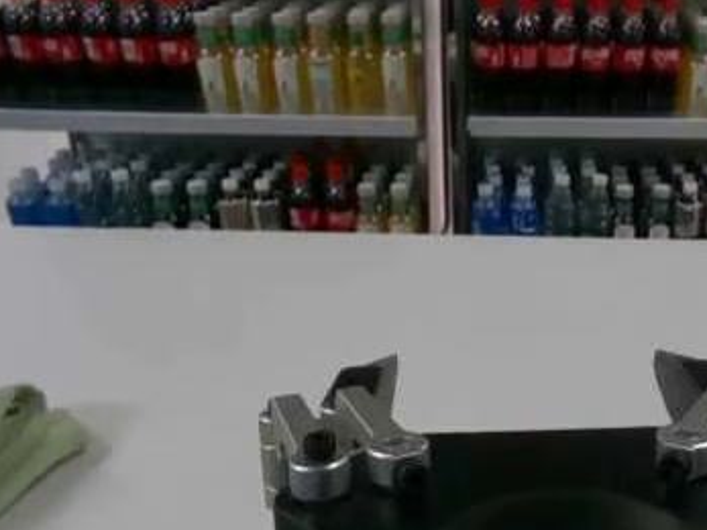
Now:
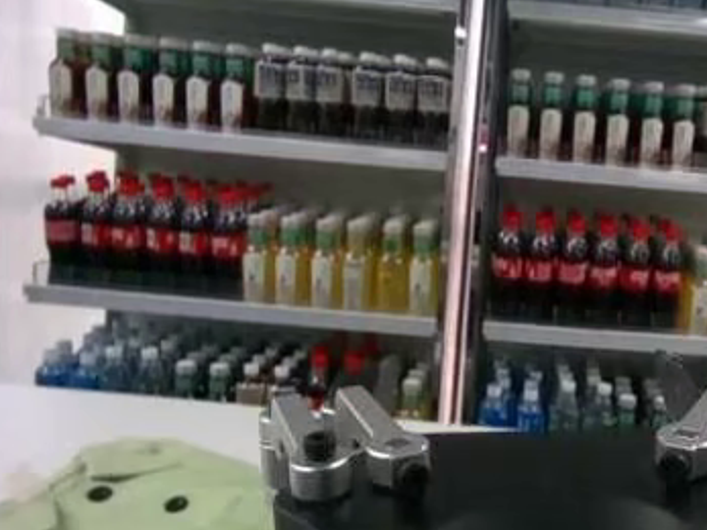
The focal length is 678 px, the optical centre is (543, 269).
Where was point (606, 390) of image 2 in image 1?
[602, 181]
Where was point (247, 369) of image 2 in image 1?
[226, 185]
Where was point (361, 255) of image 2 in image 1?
[327, 52]
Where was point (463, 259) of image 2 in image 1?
[440, 49]
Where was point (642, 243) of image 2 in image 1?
[637, 17]
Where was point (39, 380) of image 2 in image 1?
[11, 213]
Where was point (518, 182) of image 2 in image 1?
out of view
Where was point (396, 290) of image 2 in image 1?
[370, 89]
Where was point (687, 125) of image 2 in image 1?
out of view
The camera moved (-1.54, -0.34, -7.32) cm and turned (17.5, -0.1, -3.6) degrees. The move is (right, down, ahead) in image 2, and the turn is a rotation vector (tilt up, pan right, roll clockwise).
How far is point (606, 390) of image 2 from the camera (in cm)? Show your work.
In image 1: (602, 181)
Lens distortion: small
Without the rotation = (602, 181) rotated by (-17.5, 0.1, 3.6) degrees = (603, 394)
Shift in y = 394 - 390 = 4 px, too small to triangulate
Depth by eye ≈ 151.1 cm
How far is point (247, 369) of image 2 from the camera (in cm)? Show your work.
In image 1: (226, 185)
Lens distortion: small
Without the rotation = (226, 185) rotated by (-17.5, 0.1, 3.6) degrees = (225, 374)
Shift in x = 225 - 247 = -22 px
Pixels from centre = 225 - 543 = -318 px
Depth = (focal length × move right - pixels from centre × move ahead) / shift = (678 × (-1.54) - (-318) × (-7.32)) / (-22) = (-1044.12 - 2327.76) / (-22) = -3371.88 / (-22) = 153.3 cm
